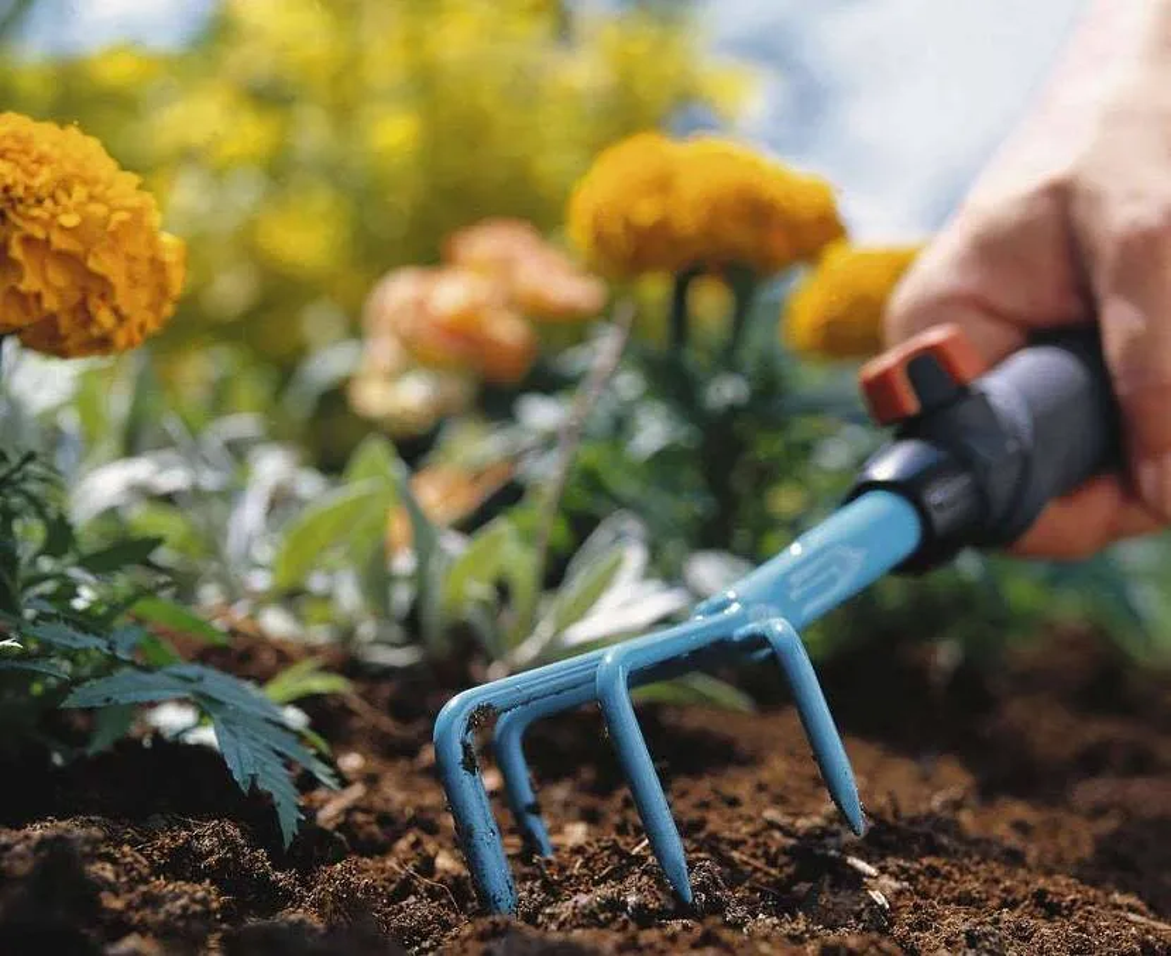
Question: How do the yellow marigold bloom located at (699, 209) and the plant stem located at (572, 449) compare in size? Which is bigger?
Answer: The plant stem.

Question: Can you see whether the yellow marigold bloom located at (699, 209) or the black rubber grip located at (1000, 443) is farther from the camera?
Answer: The yellow marigold bloom.

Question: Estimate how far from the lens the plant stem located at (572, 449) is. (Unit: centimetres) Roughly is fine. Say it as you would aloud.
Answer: Fifty-eight centimetres.

